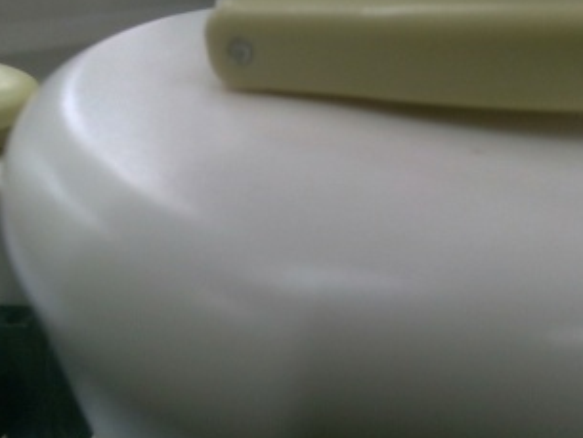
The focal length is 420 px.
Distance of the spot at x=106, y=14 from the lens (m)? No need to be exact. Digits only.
1.2
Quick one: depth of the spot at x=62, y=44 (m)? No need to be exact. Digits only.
1.2
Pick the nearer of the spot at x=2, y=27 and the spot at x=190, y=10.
spot at x=2, y=27
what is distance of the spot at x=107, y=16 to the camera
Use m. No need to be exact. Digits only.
1.2
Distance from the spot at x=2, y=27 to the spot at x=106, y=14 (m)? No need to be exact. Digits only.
0.3
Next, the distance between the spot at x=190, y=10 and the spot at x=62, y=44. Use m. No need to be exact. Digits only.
0.4
